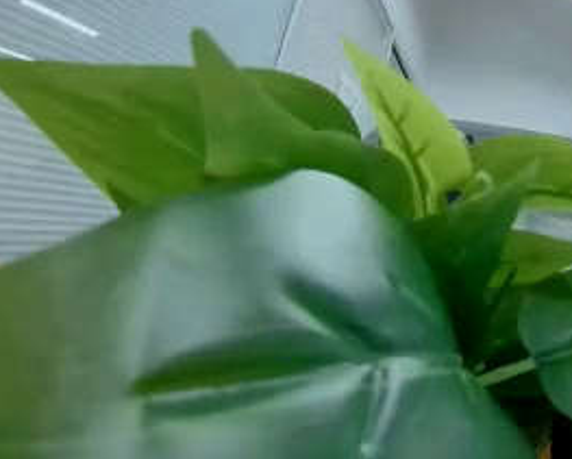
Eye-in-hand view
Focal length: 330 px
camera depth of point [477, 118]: 2.74m
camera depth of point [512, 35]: 2.52m
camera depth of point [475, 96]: 2.76m
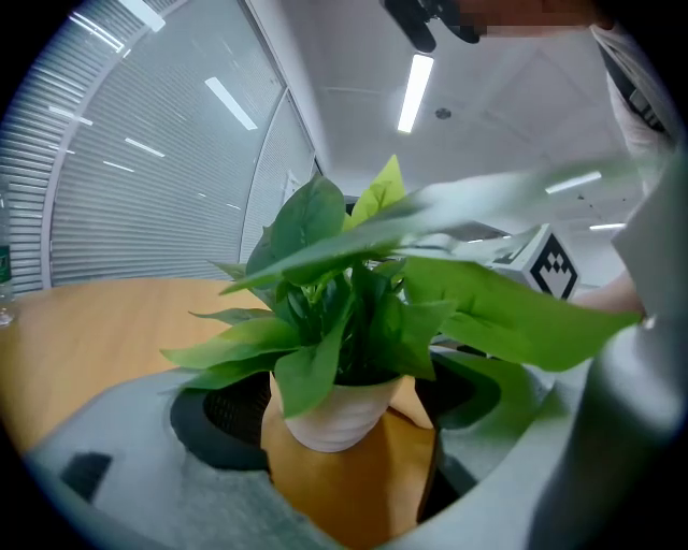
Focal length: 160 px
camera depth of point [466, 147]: 2.41m
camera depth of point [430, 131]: 2.39m
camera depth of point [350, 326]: 0.10m
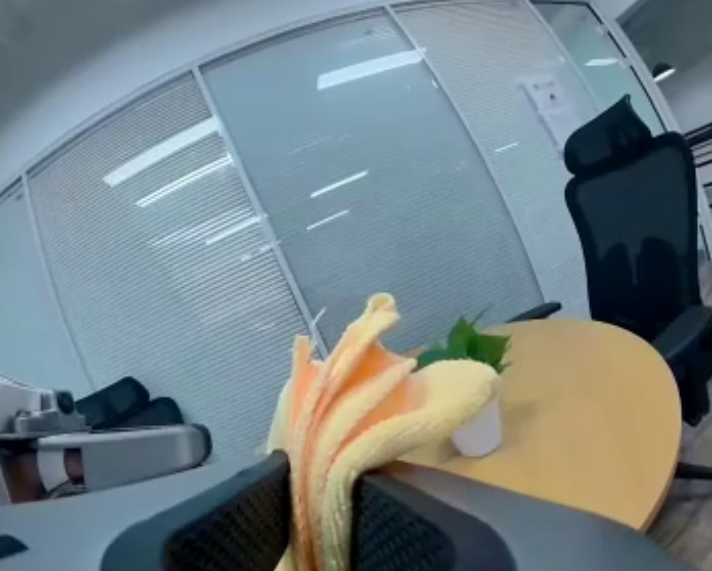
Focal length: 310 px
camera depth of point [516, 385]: 0.62m
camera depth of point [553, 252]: 1.52m
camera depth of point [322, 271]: 1.32m
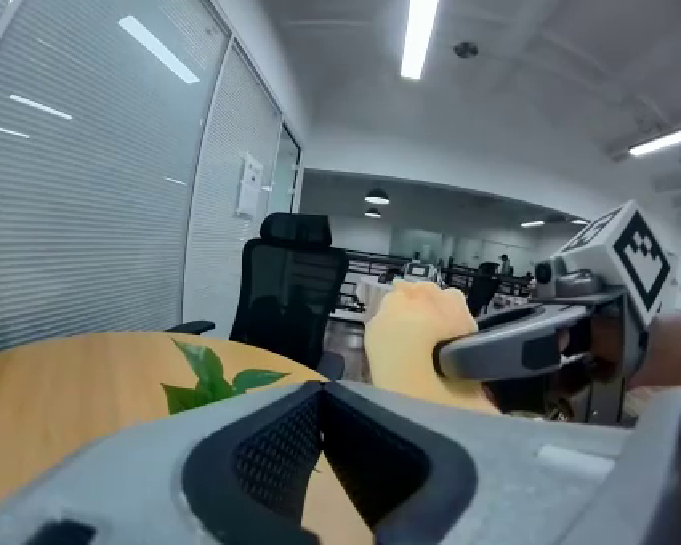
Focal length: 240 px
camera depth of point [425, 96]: 2.87m
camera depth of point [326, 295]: 1.06m
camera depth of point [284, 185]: 2.82m
